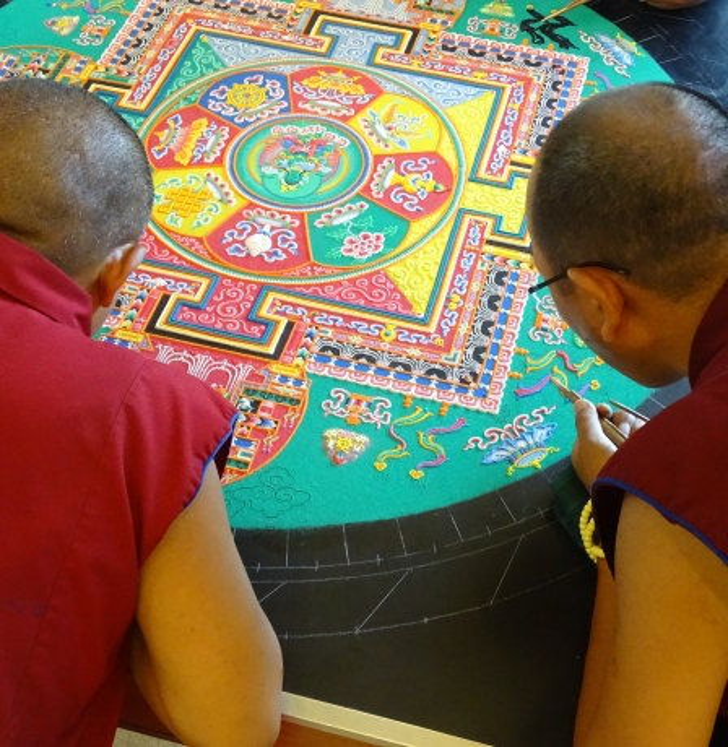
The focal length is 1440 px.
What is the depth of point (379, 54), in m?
2.153
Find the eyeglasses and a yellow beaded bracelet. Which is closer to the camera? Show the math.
Eyeglasses: at (579, 265), depth ~ 128.5 cm
Yellow beaded bracelet: at (589, 533), depth ~ 150.7 cm
Depths: 128.5 < 150.7
Closer: eyeglasses
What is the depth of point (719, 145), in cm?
124.0
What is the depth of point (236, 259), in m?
1.826
